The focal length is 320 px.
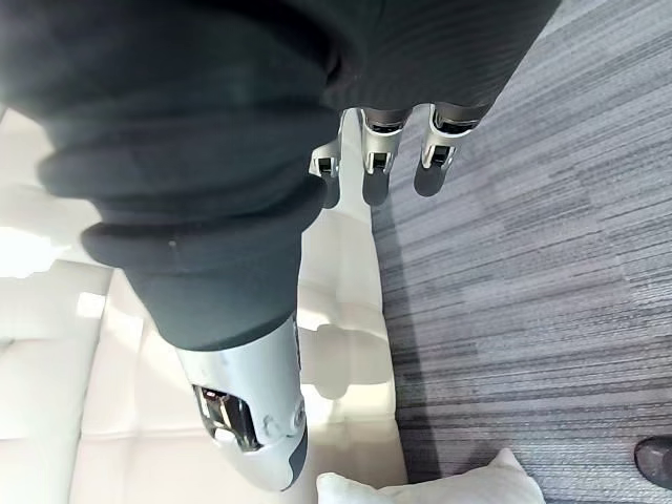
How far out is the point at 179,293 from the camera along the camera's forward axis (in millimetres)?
59

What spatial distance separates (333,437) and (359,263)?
32.9cm

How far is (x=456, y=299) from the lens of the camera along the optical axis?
0.611m

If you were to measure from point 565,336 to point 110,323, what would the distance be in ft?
2.537

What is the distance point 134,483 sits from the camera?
0.397 metres

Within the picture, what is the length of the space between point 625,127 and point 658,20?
8.67 inches

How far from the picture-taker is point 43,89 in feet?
0.137

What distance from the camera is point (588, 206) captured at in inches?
20.59

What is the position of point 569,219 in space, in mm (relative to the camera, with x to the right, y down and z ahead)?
(408, -74, 535)

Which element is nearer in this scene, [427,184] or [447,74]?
[447,74]

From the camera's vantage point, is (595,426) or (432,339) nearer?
(595,426)

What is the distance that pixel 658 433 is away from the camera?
0.404 m

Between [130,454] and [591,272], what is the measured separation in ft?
2.381

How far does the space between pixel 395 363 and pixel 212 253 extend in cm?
64.6

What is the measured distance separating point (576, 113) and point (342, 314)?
55.9 cm

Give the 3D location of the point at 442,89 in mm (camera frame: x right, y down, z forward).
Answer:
(27, -40, 74)

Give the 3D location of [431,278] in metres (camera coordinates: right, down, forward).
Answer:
(0.212, 0.031, 0.653)

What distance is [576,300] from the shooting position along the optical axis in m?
0.500

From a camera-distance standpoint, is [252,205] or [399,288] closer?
[252,205]

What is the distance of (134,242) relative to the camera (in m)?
0.054

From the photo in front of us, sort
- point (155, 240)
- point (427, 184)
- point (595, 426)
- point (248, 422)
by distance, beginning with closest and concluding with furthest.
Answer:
point (155, 240) → point (248, 422) → point (427, 184) → point (595, 426)

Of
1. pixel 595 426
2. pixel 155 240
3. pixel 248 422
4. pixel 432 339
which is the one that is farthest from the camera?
pixel 432 339

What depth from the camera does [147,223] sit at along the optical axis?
0.054 meters
